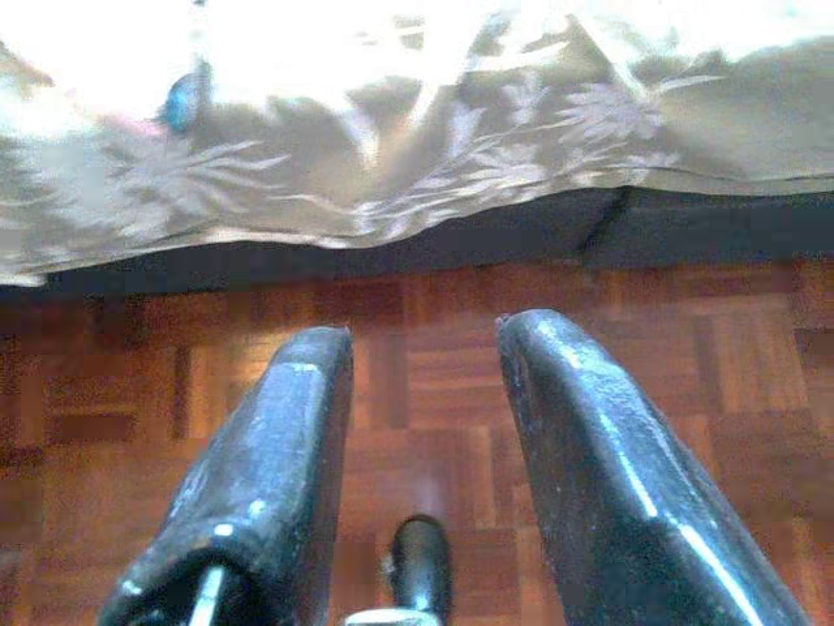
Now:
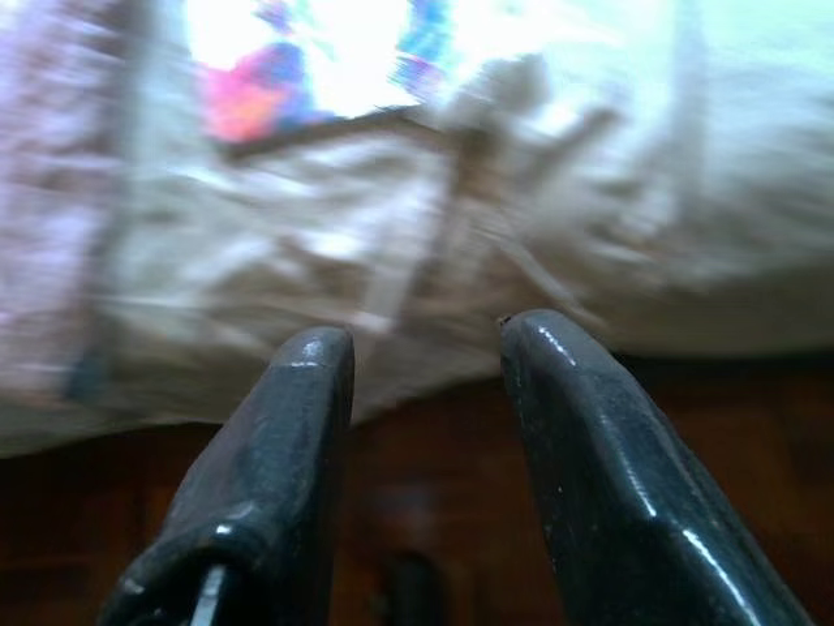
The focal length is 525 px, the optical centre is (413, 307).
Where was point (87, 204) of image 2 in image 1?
out of view
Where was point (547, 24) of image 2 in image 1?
out of view
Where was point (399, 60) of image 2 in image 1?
out of view
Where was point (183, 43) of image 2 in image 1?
out of view
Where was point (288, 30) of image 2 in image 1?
out of view
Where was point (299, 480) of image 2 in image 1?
on the gripper
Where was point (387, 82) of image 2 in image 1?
out of view
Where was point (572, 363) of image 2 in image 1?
on the gripper
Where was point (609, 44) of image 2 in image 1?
out of view
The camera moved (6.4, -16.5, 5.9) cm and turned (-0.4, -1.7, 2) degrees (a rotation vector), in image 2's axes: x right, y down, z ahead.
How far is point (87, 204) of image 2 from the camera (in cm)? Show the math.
Same point in image 1: out of view, so can't triangulate
Estimated depth ≈ 30.8 cm
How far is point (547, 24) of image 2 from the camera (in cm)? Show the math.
Same point in image 1: out of view, so can't triangulate
Estimated depth ≈ 33.3 cm
